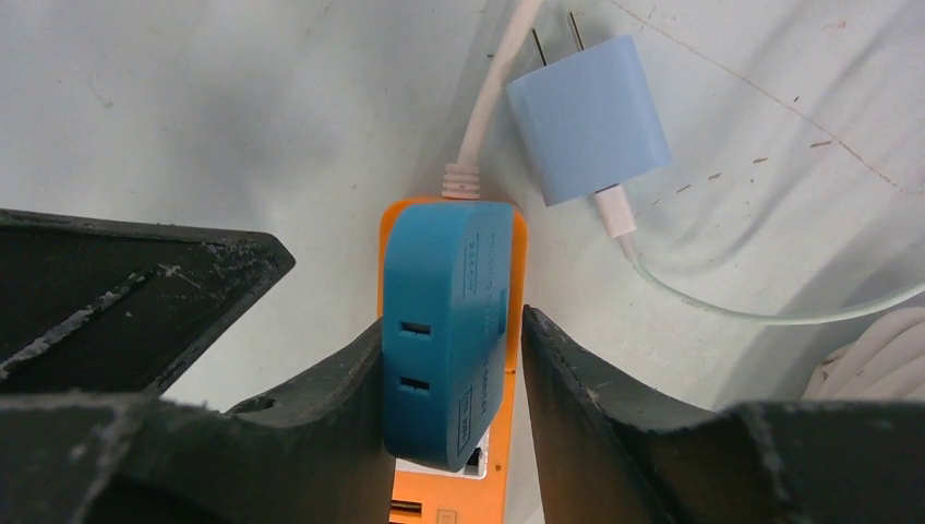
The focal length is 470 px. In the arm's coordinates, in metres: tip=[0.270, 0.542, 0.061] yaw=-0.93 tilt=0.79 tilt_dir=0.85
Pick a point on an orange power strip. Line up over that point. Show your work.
Orange power strip: at (441, 499)
Spot straight below the gripper: (464, 317)
Error right in the picture ≈ -0.011 m
Error up in the picture ≈ -0.070 m
Picture right, in the arm's axes = (cos(yaw), sin(yaw)) = (cos(-0.93), sin(-0.93)) = (0.598, -0.802)
Picture up, in the arm's axes = (-sin(yaw), cos(yaw)) = (0.802, 0.598)
Move = error right × picture right + error up × picture up = -0.011 × (0.598, -0.802) + (-0.070) × (0.802, 0.598) = (-0.063, -0.033) m
Target = tip + move = (0.270, 0.542) + (-0.063, -0.033) = (0.207, 0.509) m
Length of the move = √((-0.063)² + (-0.033)²) = 0.071 m
Lined up before moving (within 0.02 m)? 0.071 ≥ 0.02, so no
